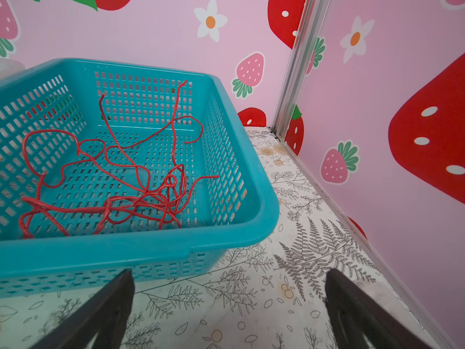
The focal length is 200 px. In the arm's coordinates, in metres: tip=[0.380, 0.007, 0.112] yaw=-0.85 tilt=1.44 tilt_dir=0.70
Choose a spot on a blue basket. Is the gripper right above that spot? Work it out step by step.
Blue basket: pixel (50, 97)
Spot straight below the gripper: below the image
Offset right in the image ≈ -0.242 m
Offset up in the image ≈ 0.227 m
Image right, in the arm's axes = (cos(yaw), sin(yaw)) = (cos(-0.85), sin(-0.85)) = (0.660, -0.751)
Image up, in the arm's axes = (-sin(yaw), cos(yaw)) = (0.751, 0.660)
Move = offset right × image right + offset up × image up = -0.242 × (0.660, -0.751) + 0.227 × (0.751, 0.660) = (0.011, 0.332) m
Target = tip + move = (0.380, 0.007) + (0.011, 0.332) = (0.391, 0.339) m
Length of the move = √(0.011² + 0.332²) = 0.332 m
Lined up (within 0.02 m)? 0.332 ≥ 0.02, so no
